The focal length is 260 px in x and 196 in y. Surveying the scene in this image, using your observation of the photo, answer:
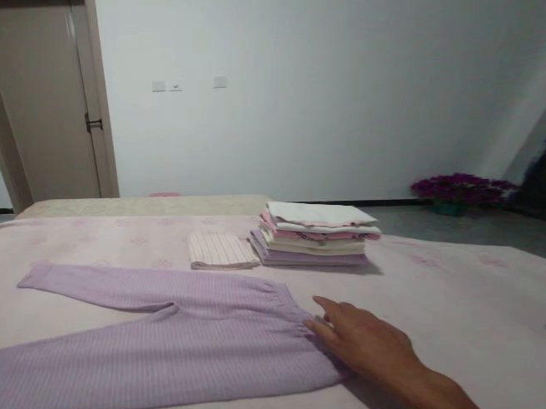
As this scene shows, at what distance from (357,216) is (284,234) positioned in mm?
154

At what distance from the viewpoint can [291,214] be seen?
63.3 centimetres

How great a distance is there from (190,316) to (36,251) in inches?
18.38

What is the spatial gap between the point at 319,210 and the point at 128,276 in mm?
463

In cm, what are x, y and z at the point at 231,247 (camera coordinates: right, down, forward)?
(-9.5, 14.0, 66.8)

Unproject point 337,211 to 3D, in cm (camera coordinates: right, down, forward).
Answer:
(12.6, 1.9, 68.4)

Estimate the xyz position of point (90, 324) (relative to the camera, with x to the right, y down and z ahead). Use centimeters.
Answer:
(-28.0, 26.7, 35.5)

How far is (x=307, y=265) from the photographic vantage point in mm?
682

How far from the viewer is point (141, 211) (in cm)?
85.9

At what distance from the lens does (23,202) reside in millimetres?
1613

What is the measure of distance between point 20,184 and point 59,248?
176.9 cm

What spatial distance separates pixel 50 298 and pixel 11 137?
2012 millimetres

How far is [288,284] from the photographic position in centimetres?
58.2

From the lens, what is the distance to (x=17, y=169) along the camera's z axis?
1.497 metres

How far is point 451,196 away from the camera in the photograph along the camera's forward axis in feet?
8.817

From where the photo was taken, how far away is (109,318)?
376 mm

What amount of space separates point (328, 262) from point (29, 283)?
661 mm

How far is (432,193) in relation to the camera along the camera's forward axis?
2647 millimetres
